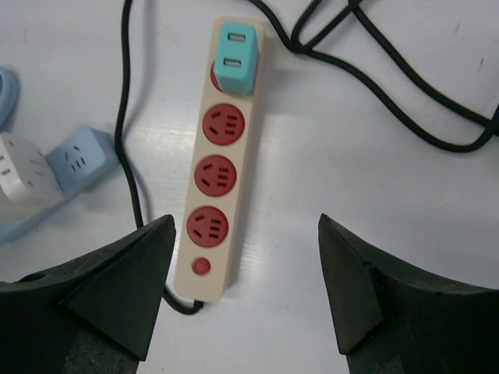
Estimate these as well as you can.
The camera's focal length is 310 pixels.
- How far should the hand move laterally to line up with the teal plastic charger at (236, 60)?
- Left by 0.4 inches.
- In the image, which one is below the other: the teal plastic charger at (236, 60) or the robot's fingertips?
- The robot's fingertips.
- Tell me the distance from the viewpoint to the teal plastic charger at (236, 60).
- 8.4 inches.
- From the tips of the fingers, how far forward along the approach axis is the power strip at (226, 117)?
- 5.2 inches.
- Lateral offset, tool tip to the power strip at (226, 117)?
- Left by 0.8 inches.
